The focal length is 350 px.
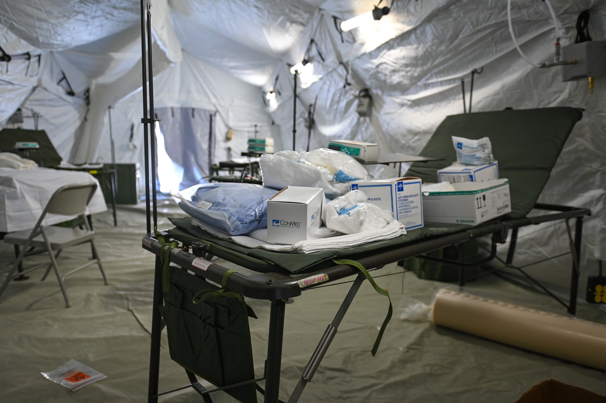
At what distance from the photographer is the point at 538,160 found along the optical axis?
5.65ft

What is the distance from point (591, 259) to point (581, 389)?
1471 mm

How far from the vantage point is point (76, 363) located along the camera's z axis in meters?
1.46

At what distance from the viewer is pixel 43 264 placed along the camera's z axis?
2.22 metres

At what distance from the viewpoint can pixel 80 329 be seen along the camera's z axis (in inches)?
68.4

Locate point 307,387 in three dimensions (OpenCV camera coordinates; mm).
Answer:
(17, 706, 1334)

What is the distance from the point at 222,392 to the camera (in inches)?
50.7

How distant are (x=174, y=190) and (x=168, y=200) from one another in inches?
195

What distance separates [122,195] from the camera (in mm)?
5320

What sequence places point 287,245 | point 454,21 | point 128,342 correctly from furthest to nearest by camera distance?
point 454,21 → point 128,342 → point 287,245

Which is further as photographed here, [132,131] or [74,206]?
[132,131]

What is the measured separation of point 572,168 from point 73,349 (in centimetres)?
276

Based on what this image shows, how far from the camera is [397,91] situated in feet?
9.98

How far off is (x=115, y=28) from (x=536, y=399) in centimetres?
460

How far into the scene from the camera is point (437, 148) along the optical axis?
2.11 meters

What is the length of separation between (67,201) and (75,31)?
228cm

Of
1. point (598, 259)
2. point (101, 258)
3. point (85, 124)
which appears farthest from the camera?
point (85, 124)

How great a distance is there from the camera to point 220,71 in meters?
6.44

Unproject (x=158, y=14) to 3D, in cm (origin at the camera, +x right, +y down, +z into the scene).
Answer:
(-146, -189, 356)

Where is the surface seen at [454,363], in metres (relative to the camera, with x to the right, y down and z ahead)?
(0.64, 0.68, 1.48)

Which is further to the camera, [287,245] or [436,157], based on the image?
[436,157]

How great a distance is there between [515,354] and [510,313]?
173 mm

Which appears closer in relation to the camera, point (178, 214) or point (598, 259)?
point (598, 259)
